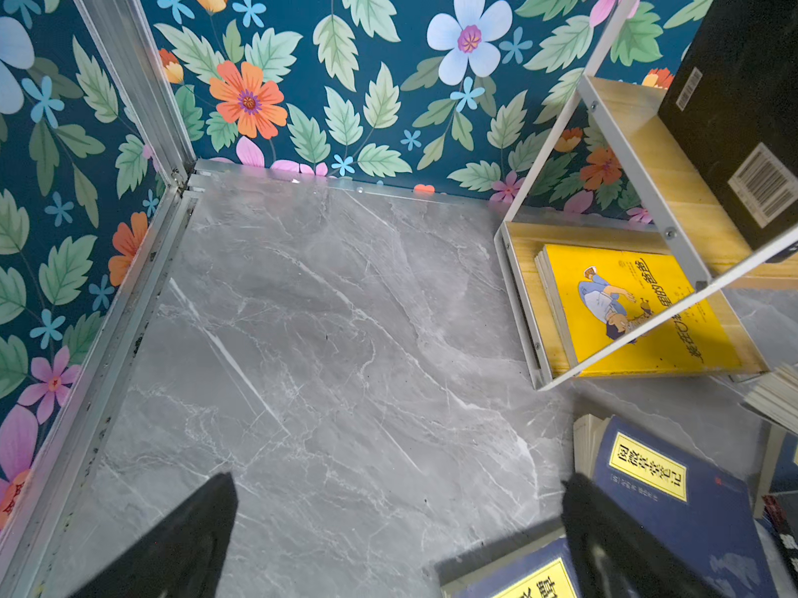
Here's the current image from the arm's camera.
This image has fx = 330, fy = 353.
To centre the yellow label at <635, 459> in the frame, would a right or left pan of the camera help?
[1] right [2] left
1
Considering only the yellow book at <608, 287> and the dark book at <781, 104>, is the yellow book at <608, 287> in the background or the foreground?
[1] the background [2] the foreground
1
Rotate the picture 90 degrees clockwise: which edge, bottom or top, is the yellow book at <608, 287> now closer to?
[1] bottom [2] top
1
